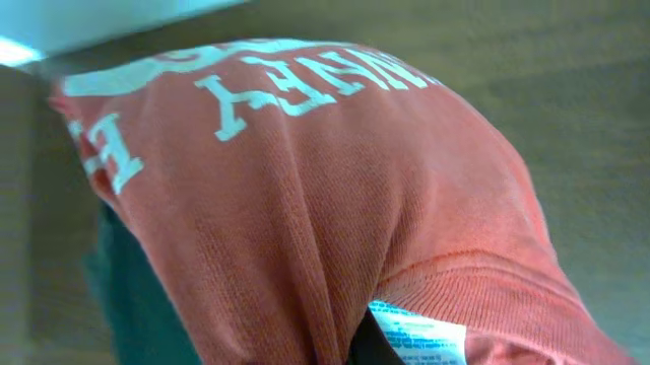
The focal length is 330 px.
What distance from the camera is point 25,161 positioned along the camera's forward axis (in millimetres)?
484

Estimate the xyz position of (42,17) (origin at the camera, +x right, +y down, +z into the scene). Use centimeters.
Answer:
(-36.4, -21.3, 41.9)

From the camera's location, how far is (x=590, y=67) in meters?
0.282

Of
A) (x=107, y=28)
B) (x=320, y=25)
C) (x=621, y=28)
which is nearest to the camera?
(x=621, y=28)

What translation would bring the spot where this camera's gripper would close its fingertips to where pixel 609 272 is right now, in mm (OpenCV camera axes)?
(233, 39, 172)

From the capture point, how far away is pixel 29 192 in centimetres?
48.3

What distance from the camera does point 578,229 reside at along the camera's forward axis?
27.6 centimetres

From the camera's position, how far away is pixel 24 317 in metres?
0.461

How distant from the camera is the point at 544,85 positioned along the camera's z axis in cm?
29.2

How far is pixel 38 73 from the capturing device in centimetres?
50.2

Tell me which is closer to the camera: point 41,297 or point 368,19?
point 368,19

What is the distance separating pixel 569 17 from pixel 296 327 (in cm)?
36.0

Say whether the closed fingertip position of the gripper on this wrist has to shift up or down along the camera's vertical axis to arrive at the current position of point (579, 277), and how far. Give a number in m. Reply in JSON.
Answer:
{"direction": "down", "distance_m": 0.045}

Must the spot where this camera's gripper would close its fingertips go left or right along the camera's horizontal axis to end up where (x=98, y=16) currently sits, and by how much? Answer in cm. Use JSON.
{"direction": "left", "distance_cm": 29.6}

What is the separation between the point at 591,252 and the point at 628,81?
0.147 m

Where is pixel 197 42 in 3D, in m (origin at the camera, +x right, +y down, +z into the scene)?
(-0.162, -0.178, 0.412)

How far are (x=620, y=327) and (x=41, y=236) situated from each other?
2.231ft

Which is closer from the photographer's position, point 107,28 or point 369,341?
point 369,341

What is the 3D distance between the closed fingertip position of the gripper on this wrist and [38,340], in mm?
571

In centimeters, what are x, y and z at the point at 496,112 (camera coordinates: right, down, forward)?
(15.7, -6.6, 30.3)

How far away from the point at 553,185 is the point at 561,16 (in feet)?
0.498

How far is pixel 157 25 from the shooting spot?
0.435m

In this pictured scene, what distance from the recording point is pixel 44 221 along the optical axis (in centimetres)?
47.1

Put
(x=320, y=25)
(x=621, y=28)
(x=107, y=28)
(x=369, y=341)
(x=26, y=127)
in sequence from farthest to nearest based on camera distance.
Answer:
(x=26, y=127) > (x=107, y=28) > (x=320, y=25) > (x=621, y=28) > (x=369, y=341)

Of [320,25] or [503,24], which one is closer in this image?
[503,24]

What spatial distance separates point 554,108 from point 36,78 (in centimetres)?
69.0

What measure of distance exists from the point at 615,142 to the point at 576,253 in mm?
99
